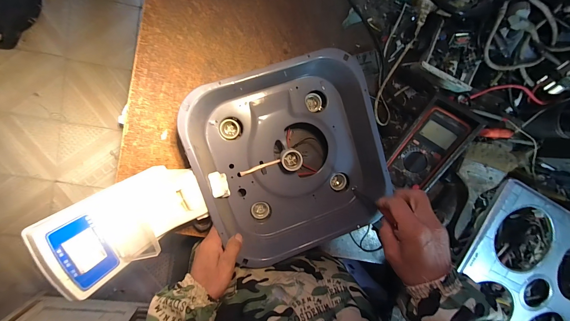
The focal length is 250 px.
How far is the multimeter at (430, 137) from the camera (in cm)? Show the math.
Edge pixels: (461, 105), (396, 188)
Real size ~ 21.5 cm
Apparent size = sqrt((461 - 396)**2 + (188 - 105)**2) = 105 px
Depth = focal length * real size / apparent size = 250 * 21.5 / 105 = 51.2 cm
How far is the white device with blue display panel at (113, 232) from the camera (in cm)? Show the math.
Edge pixels: (40, 271), (200, 191)
Real size ~ 28.8 cm
Apparent size = sqrt((200 - 40)**2 + (271 - 191)**2) = 179 px
Depth = focal length * real size / apparent size = 250 * 28.8 / 179 = 40.2 cm
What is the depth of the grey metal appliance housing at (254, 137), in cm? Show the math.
Edge pixels: (199, 187), (377, 127)
Real size ~ 34.7 cm
Apparent size = sqrt((377 - 199)**2 + (187 - 127)**2) = 188 px
Depth = focal length * real size / apparent size = 250 * 34.7 / 188 = 46.1 cm
